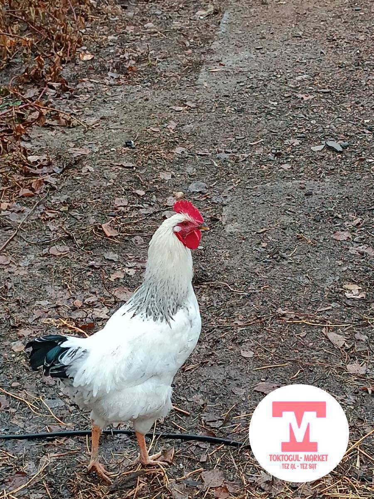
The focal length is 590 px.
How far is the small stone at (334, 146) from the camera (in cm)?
632.4
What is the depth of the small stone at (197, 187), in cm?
586.7
